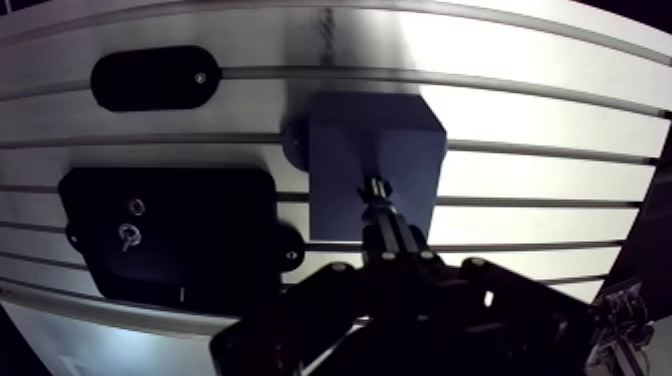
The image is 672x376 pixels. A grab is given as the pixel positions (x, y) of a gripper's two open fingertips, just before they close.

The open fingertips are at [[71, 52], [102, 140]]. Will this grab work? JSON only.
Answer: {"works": false, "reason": "misses"}

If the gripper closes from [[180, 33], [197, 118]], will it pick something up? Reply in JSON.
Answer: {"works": true}

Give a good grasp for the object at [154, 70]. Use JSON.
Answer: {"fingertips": [[148, 34], [158, 120]]}

